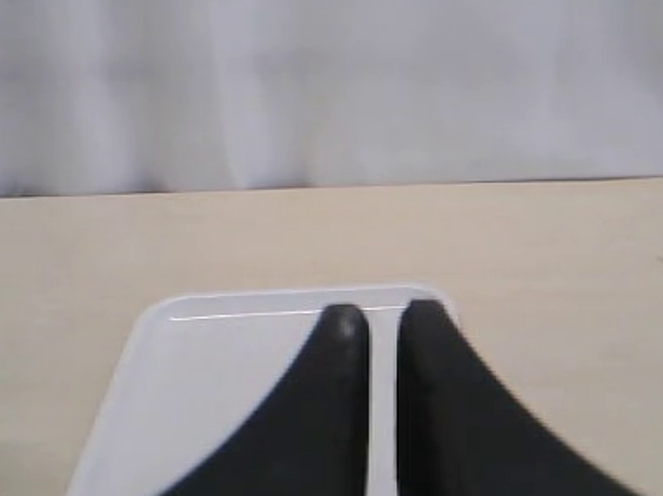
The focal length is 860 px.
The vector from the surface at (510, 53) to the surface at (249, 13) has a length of 21.0 centimetres.
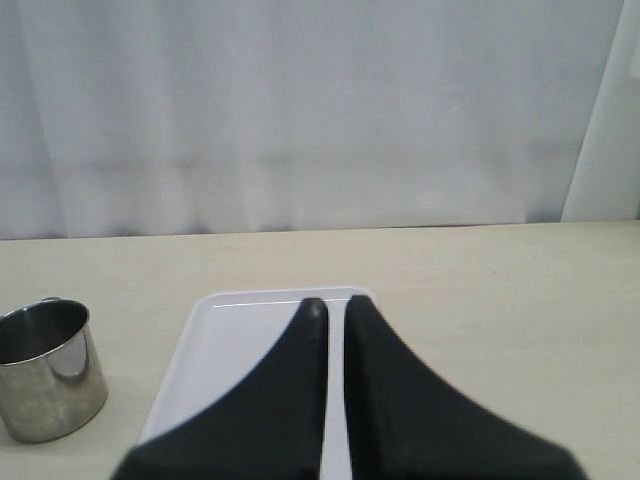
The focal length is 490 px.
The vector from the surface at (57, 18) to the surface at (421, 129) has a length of 48.1 centimetres.
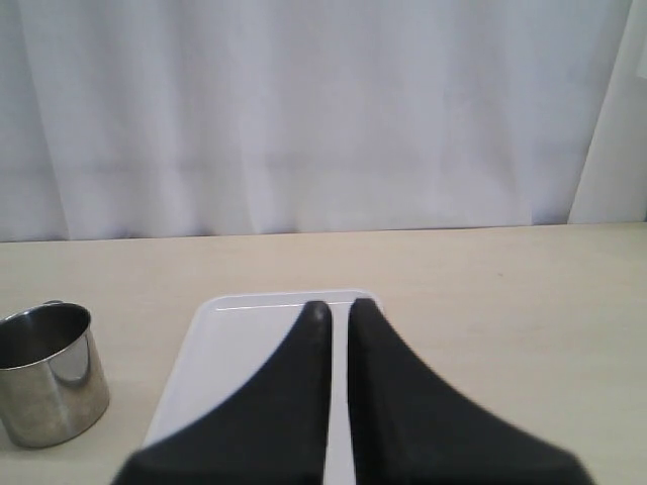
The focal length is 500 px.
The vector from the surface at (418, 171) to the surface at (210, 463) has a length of 67.2 centimetres.
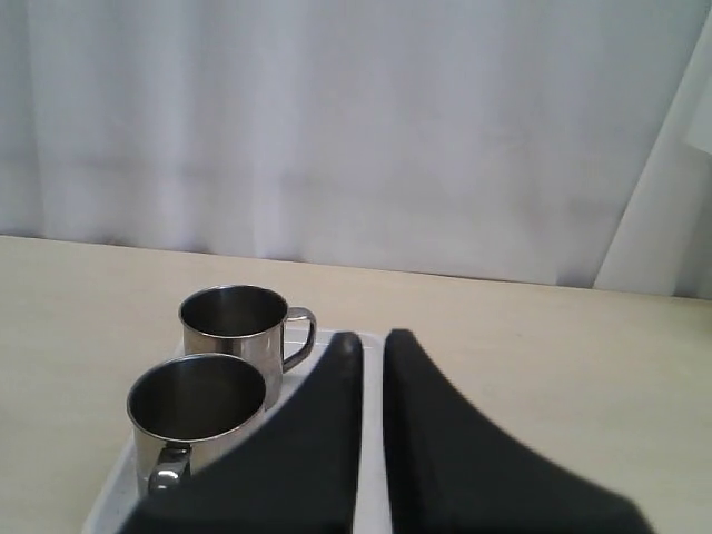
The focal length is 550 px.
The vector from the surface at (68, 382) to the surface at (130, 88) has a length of 34.8 centimetres.
